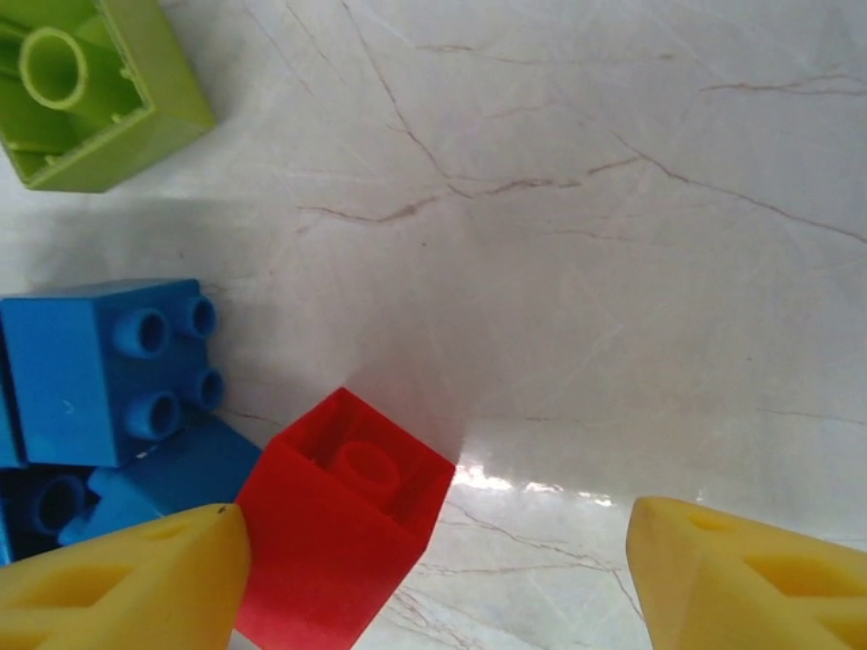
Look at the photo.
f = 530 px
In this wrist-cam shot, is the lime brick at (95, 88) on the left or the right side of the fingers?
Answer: left
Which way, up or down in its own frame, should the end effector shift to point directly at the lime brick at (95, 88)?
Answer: up
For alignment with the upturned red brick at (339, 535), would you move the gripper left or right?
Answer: left
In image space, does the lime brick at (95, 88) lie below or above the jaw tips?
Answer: above
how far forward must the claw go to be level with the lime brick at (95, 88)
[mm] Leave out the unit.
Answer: 36
